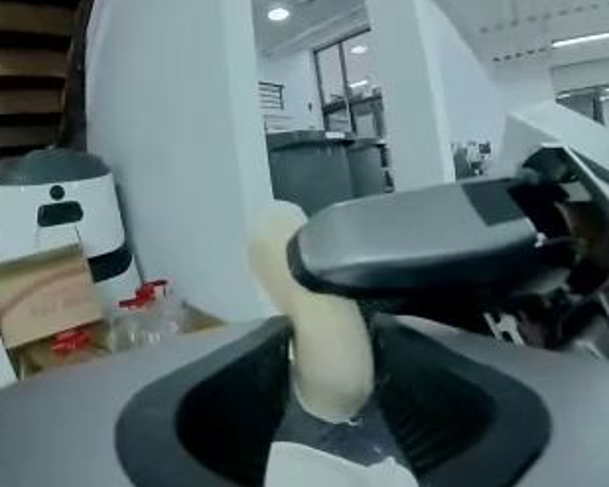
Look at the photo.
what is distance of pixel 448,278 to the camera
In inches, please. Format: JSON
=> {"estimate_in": 3.2}
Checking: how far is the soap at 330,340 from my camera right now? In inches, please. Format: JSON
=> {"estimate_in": 3.7}
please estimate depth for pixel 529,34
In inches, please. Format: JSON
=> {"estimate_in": 118.5}
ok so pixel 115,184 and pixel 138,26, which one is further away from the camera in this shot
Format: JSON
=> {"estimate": "pixel 115,184"}
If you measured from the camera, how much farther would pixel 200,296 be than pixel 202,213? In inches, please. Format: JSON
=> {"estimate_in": 5.9}
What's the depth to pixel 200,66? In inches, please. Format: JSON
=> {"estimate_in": 27.3}
